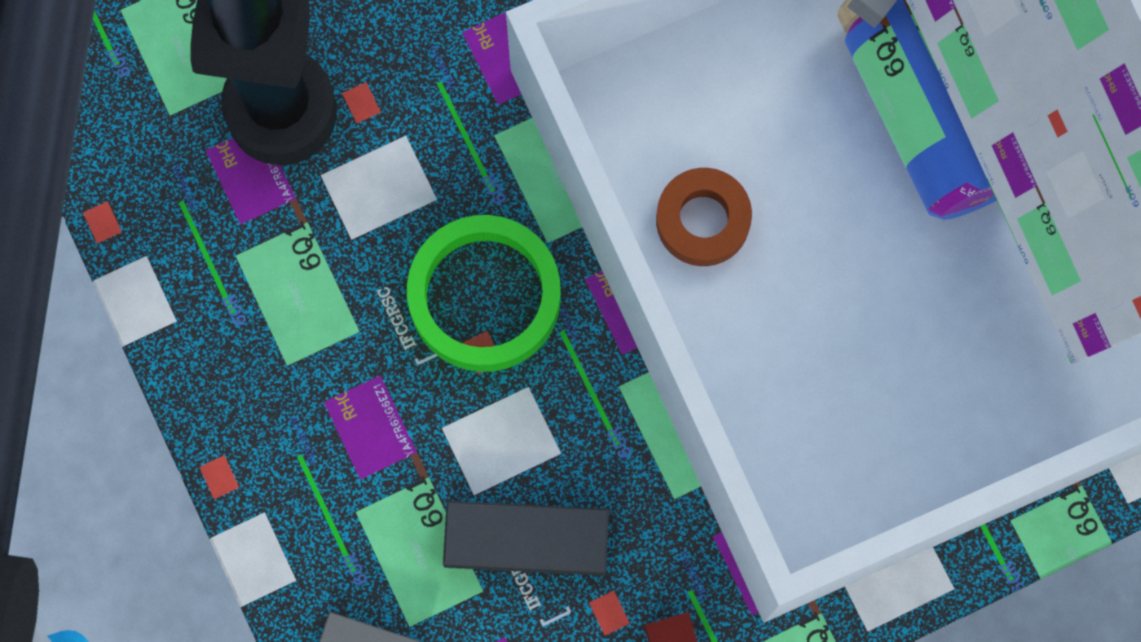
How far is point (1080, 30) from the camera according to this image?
1419 mm

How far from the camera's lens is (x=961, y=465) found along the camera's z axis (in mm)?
1589

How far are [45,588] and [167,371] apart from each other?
2.297 ft

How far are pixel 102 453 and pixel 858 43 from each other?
959 millimetres

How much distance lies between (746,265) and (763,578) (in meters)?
0.238

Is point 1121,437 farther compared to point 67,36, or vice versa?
point 1121,437

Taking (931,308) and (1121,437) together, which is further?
(931,308)

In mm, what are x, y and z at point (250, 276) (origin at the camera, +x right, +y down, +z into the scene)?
(-209, -29, 1618)

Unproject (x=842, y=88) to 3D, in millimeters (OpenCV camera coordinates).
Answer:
(180, -154, 1640)

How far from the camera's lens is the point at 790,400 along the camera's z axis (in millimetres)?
1598

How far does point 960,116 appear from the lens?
154.4 cm

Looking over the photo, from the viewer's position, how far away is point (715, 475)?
4.874ft

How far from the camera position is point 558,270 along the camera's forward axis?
5.310 ft

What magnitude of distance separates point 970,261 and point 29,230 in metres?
0.809

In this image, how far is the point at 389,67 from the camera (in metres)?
1.647

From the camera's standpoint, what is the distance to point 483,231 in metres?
1.599
